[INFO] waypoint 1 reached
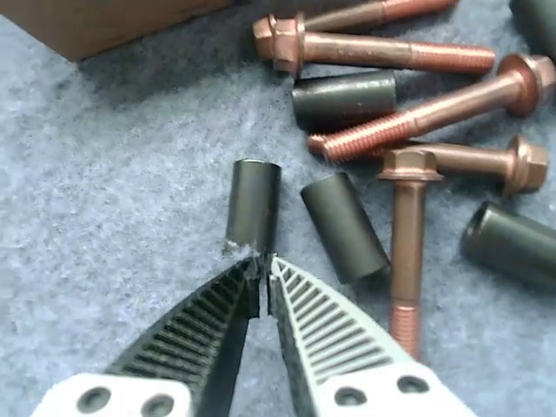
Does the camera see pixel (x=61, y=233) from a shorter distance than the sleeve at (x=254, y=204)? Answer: No
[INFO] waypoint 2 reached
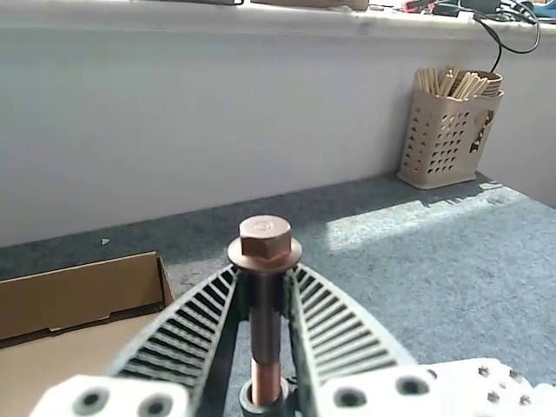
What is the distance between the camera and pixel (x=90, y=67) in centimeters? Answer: 41.0
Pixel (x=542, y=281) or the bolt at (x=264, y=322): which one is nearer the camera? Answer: bolt at (x=264, y=322)
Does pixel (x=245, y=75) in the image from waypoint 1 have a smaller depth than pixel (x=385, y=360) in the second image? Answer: No
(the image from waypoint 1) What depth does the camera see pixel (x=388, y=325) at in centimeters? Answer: 13.2
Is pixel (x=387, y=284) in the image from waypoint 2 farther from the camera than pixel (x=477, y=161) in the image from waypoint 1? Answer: Yes
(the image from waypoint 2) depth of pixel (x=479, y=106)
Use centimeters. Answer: 62.2
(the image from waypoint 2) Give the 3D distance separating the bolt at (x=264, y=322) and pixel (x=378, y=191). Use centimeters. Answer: 55.7
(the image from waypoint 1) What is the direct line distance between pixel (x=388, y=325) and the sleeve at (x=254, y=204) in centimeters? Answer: 6.1
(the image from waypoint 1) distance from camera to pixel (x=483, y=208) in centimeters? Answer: 12.3
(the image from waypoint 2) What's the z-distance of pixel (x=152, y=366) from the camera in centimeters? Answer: 8.1
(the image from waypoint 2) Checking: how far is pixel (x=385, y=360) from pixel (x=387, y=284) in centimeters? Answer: 38.1
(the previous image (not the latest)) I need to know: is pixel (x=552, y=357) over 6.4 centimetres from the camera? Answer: Yes
